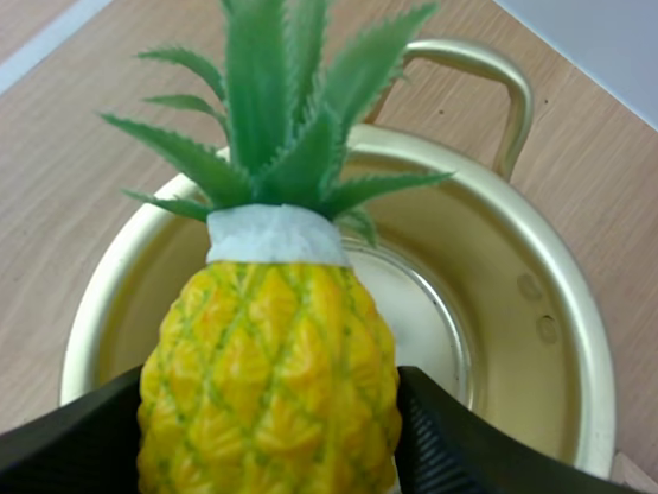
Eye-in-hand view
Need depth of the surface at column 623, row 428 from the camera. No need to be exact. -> 20 cm
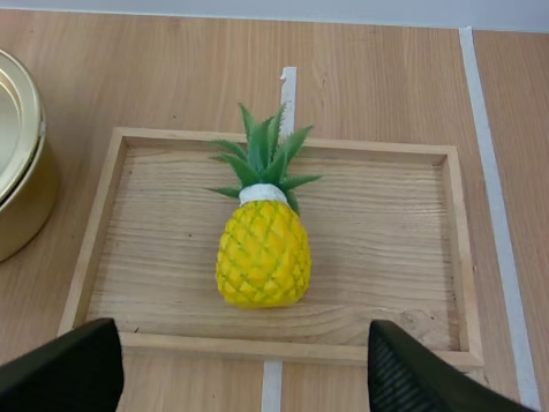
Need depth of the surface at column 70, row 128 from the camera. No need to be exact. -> 38 cm
